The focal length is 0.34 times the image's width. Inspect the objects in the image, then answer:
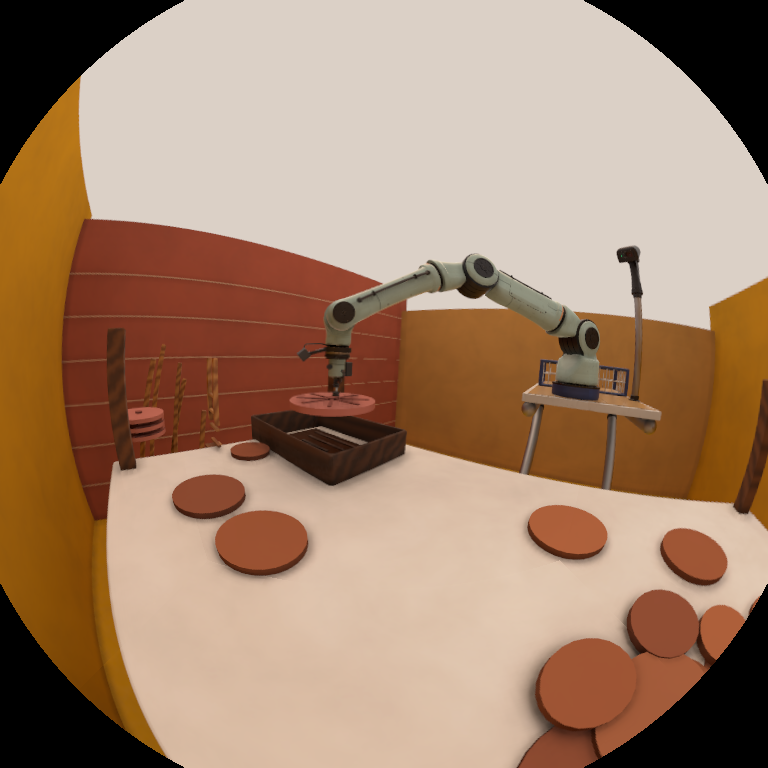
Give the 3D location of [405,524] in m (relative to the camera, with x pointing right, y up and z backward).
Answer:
(0.036, -0.233, -0.389)

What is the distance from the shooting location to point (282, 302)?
1.832 m

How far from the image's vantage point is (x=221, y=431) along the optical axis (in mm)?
1554

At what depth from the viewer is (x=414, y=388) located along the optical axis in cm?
301.9

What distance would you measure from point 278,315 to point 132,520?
1.791m

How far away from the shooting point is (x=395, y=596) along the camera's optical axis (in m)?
0.235

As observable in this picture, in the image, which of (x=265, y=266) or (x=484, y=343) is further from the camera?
(x=484, y=343)

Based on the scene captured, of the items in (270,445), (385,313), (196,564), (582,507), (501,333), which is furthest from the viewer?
(385,313)

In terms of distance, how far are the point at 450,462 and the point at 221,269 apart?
5.798ft

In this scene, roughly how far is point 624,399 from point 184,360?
224.6cm

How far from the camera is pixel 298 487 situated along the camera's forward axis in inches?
19.03

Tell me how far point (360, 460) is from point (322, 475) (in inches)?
3.72

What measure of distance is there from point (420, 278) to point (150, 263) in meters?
1.630

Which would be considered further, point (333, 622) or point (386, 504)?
point (386, 504)

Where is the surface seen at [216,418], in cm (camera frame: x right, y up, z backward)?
(-44.3, -9.1, -58.8)

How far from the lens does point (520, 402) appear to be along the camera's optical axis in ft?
7.455

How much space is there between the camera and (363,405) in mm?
578

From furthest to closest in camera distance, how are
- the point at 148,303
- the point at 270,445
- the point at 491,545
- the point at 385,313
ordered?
1. the point at 385,313
2. the point at 148,303
3. the point at 270,445
4. the point at 491,545

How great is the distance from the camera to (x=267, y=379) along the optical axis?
182.1cm

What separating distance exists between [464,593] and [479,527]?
0.505ft

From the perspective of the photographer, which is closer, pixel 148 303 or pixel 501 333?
pixel 148 303

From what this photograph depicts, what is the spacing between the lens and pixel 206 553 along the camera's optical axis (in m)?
0.246

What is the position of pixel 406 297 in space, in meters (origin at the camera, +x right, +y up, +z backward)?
(0.052, 0.199, -0.576)
